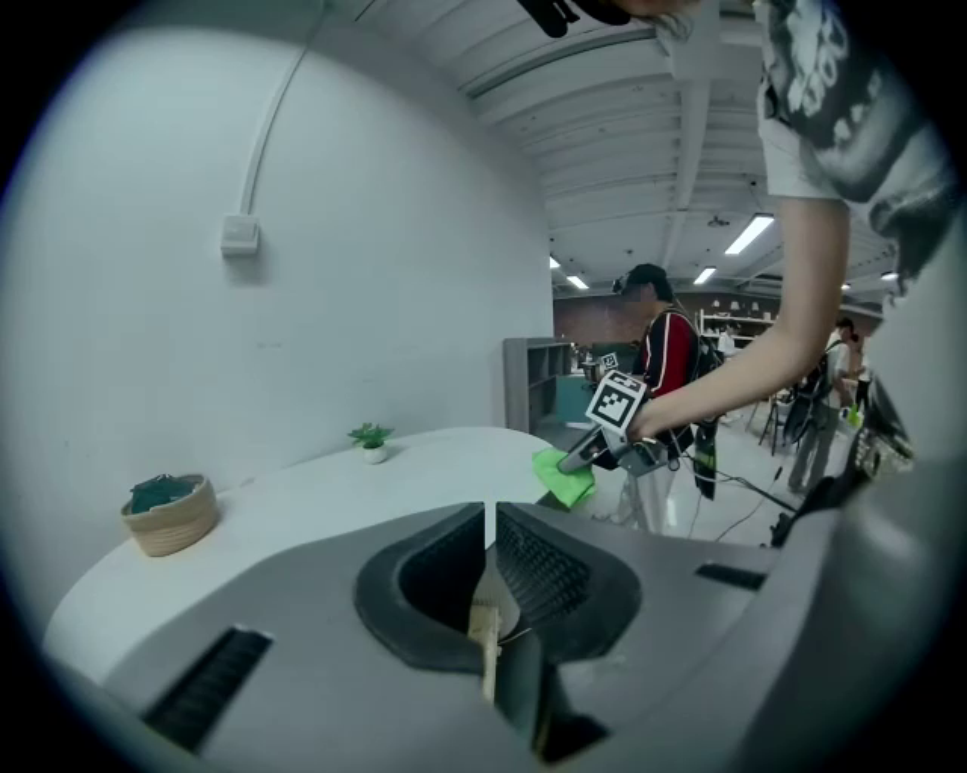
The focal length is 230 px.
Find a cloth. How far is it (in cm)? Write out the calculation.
Location: (562, 480)
Edge pixels: (541, 450), (586, 495)
Apparent size = √((586 − 541)² + (495 − 450)²) = 64 px
Actual size ≈ 11.9 cm
Distance = focal length × actual size / apparent size = 230 × 11.9 / 64 = 42.8 cm
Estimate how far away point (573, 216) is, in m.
2.31
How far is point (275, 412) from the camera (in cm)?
44.9
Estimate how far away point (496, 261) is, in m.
1.16
